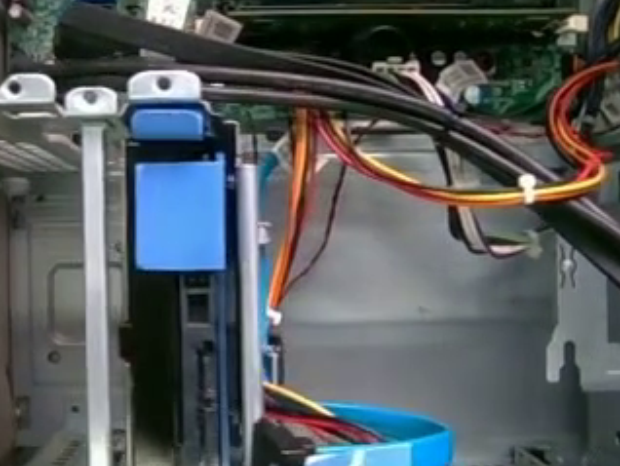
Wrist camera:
- Quick one: pixel (293, 168) or pixel (533, 96), which is farther out from the camera?
A: pixel (293, 168)
B: pixel (533, 96)
- B
- Quick one: pixel (426, 26) or pixel (344, 431), which is farther out from the camera?
A: pixel (426, 26)
B: pixel (344, 431)
- A
- Quick one: pixel (466, 145) or pixel (591, 100), which is farther out from the camera?
A: pixel (466, 145)
B: pixel (591, 100)
- B
- Can you estimate how far pixel (344, 431) is from pixel (466, 145)?
A: 0.17 m
B: 0.07 m
C: 0.27 m
D: 0.11 m
- D
- What depth would a depth sensor at the camera report for pixel (211, 94)?
A: 0.25 m
B: 0.16 m
C: 0.10 m
- A
